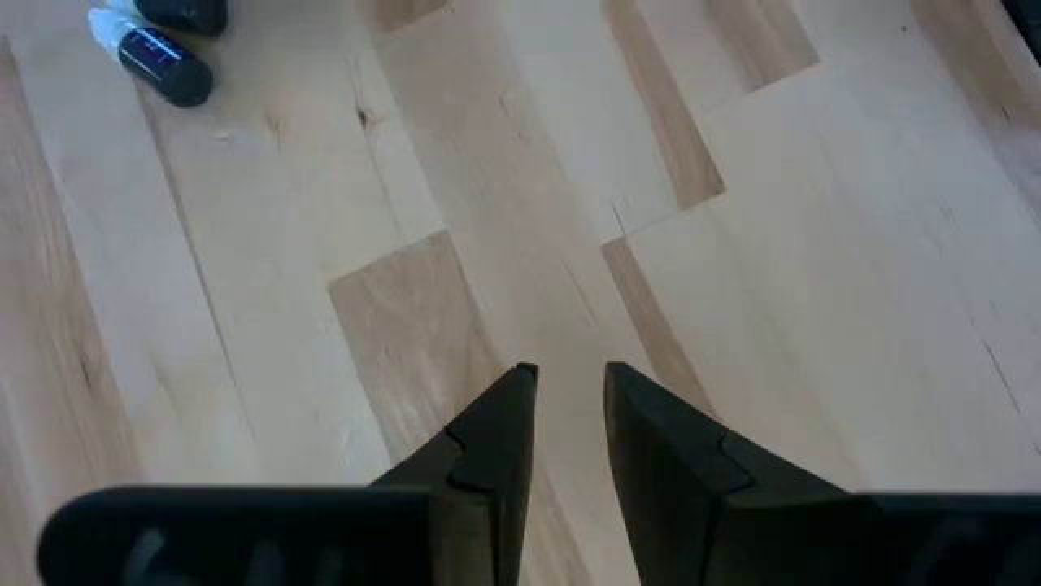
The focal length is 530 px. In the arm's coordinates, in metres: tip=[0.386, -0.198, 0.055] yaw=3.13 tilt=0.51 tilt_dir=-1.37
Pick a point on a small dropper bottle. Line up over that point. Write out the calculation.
Small dropper bottle: pixel (142, 49)
Going straight down, the gripper lands at: (578, 386)
Gap right in the picture ~ -0.146 m
Gap up in the picture ~ 0.113 m
Picture right, in the arm's axes = (cos(yaw), sin(yaw)) = (cos(3.13), sin(3.13)) = (-1.000, 0.012)
Picture up, in the arm's axes = (-sin(yaw), cos(yaw)) = (-0.012, -1.000)
Move = gap right * picture right + gap up * picture up = -0.146 * (-1.000, 0.012) + 0.113 * (-0.012, -1.000) = (0.145, -0.115) m
Target = tip + move = (0.386, -0.198) + (0.145, -0.115) = (0.531, -0.313) m
Length of the move = sqrt(0.145**2 + (-0.115)**2) = 0.185 m
Lined up before moving (within 0.02 m)? 0.185 >= 0.02, so no
